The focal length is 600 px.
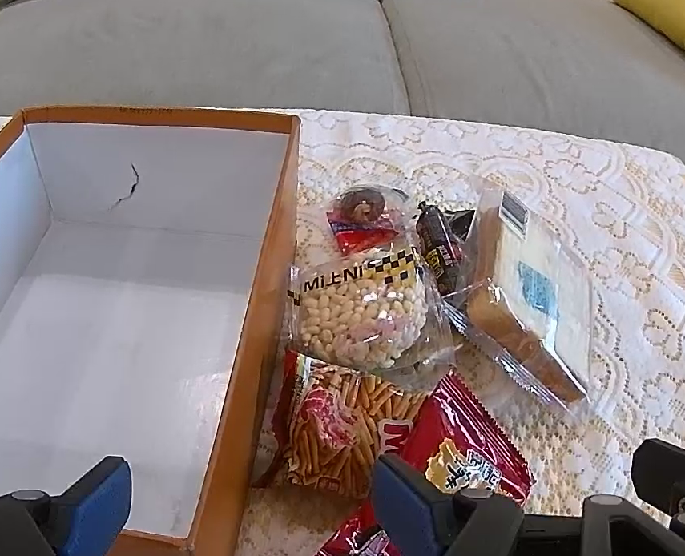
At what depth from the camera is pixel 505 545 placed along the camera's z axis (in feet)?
0.27

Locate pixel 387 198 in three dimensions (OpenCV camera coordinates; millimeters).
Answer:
(36, -63, 471)

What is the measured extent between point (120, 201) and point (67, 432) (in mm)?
196

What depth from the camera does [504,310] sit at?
35.6 cm

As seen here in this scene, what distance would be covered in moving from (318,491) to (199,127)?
0.26 metres

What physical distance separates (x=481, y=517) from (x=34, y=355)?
1.215 ft

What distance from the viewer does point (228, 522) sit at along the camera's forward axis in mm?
260

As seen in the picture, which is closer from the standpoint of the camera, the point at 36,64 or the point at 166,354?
the point at 166,354

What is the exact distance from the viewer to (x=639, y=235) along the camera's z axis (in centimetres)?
53.7

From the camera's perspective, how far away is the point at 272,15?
2.684 feet

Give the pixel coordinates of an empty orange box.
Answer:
[246,319]

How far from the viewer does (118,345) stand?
15.33 inches

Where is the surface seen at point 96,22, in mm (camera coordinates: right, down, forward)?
(-356, -396, 794)

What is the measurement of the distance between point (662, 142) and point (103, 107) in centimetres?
70.0

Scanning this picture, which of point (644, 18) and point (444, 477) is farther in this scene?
point (644, 18)

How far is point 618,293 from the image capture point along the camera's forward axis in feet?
1.57

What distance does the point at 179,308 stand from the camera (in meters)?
0.42

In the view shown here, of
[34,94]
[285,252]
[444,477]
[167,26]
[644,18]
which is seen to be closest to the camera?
[444,477]

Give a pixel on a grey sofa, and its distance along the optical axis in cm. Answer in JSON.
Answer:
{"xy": [246, 38], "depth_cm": 76.3}

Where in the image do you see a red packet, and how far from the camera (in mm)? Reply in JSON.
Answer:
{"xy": [470, 448], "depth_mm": 308}
